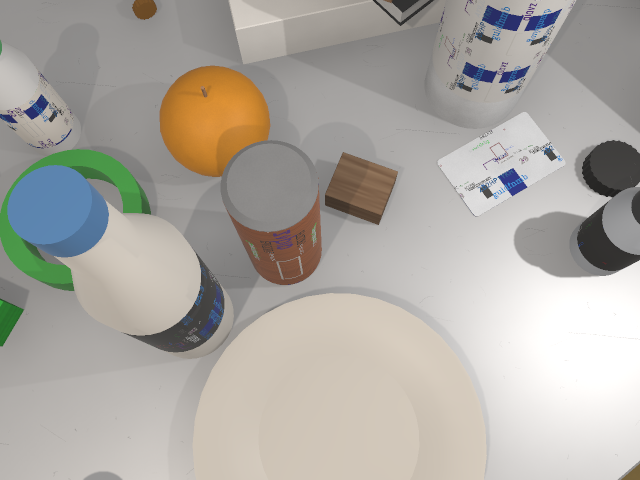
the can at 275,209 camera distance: 313 mm
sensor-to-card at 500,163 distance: 464 mm
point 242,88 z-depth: 412 mm
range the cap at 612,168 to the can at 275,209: 278 mm
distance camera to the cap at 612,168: 446 mm
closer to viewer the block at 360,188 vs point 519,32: point 519,32
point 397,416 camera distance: 406 mm
